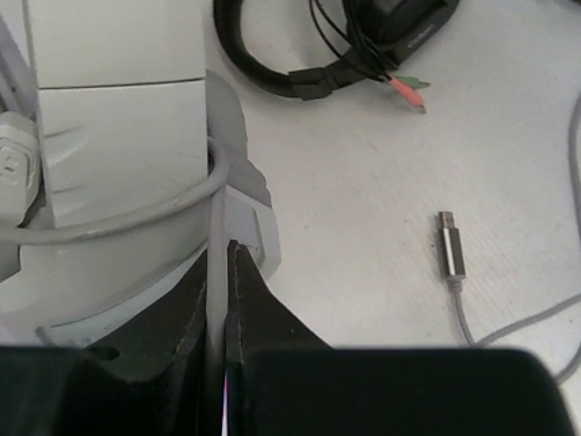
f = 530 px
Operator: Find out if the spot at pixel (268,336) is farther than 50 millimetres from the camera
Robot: Yes
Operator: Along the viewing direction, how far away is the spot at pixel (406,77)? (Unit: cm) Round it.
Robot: 39 centimetres
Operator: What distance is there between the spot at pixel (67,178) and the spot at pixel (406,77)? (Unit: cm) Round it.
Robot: 30 centimetres
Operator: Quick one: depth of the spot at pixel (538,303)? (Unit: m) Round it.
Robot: 0.37 metres
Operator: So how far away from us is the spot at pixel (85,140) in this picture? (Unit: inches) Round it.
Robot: 5 inches
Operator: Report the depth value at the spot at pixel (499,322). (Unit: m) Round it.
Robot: 0.37 metres
